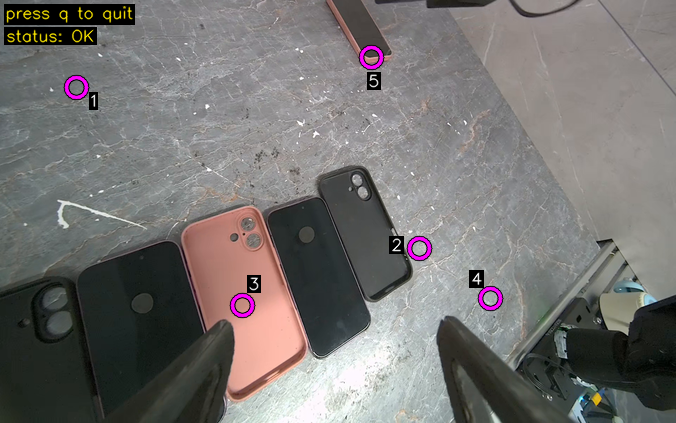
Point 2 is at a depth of 32 cm.
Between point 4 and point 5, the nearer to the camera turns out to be point 4.
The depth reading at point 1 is 24 cm.
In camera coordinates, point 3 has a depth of 22 cm.
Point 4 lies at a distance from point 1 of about 54 cm.
